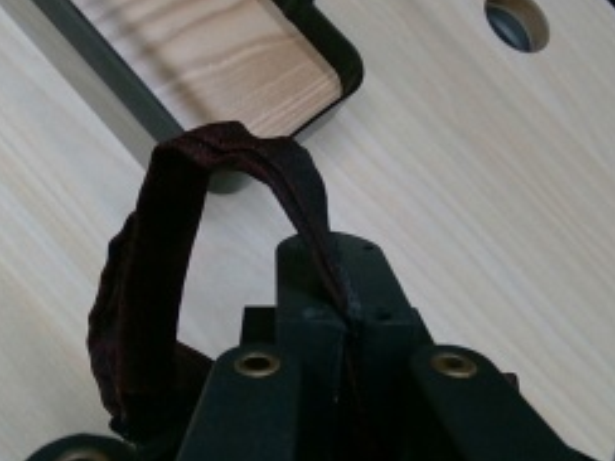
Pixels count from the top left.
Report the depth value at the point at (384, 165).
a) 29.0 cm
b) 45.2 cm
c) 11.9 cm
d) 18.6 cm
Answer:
a
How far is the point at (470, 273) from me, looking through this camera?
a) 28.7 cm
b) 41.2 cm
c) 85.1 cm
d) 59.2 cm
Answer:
a
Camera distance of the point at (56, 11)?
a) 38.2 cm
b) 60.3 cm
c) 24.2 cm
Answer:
c
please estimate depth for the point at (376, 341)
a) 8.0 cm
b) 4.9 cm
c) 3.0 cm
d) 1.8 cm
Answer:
a
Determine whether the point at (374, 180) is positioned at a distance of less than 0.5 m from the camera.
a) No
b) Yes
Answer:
b
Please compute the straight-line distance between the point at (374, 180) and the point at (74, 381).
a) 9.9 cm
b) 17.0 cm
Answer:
b
